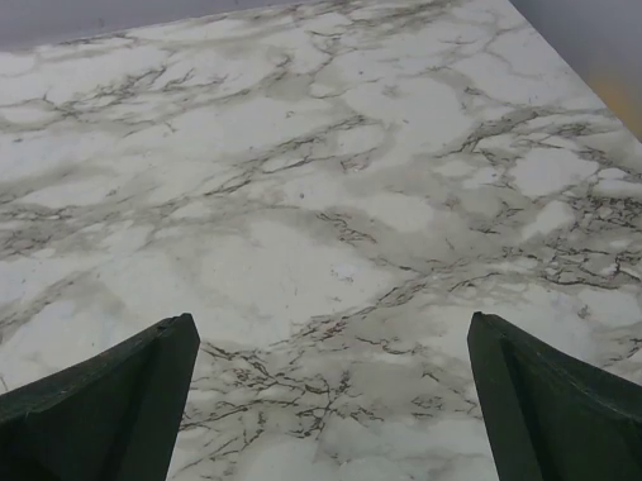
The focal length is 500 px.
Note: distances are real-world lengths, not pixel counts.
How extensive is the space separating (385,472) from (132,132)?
0.291 m

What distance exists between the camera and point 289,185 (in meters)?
0.320

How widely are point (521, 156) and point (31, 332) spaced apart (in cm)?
30.7

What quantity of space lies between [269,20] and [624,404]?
45.7cm

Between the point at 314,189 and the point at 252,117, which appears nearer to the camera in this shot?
the point at 314,189

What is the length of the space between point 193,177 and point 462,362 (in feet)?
0.678

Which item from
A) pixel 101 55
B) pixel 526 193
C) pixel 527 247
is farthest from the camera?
pixel 101 55

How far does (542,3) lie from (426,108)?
0.649 feet

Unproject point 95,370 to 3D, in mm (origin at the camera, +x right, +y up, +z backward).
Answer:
(-46, -26, -102)

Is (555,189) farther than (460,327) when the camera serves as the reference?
Yes

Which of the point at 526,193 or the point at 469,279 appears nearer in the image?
the point at 469,279

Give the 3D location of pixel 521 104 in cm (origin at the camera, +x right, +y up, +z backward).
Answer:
(14.5, 9.9, -35.6)

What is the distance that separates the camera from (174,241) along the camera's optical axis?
29.7 centimetres

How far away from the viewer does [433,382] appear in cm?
22.7

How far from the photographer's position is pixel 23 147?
0.367 metres

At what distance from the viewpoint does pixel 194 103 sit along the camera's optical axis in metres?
0.386

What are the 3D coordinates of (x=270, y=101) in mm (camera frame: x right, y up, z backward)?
(-38, 104, -381)

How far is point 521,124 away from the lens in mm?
342

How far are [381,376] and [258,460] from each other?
0.067 meters

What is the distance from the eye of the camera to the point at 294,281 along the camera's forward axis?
0.272 meters

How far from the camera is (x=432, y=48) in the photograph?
0.412 meters

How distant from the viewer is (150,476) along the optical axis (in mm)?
115

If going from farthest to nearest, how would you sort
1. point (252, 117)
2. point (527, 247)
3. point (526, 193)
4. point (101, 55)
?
point (101, 55)
point (252, 117)
point (526, 193)
point (527, 247)
